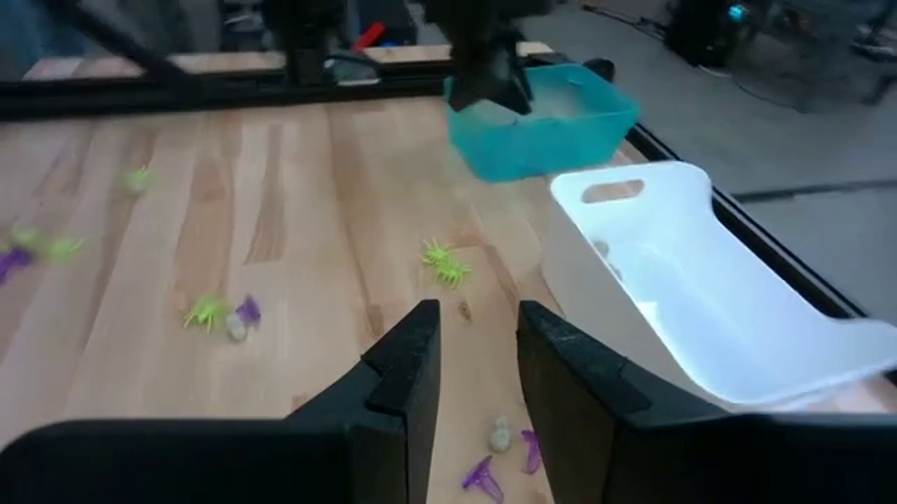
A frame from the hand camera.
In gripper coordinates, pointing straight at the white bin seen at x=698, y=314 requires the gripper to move down.
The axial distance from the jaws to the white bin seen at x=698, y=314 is 216 millimetres.
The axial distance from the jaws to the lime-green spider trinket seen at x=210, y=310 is 196 millimetres.
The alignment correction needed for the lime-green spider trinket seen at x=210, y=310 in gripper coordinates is 181 millimetres to the left and 101 millimetres down.
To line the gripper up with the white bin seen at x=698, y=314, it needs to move 185 millimetres to the right.
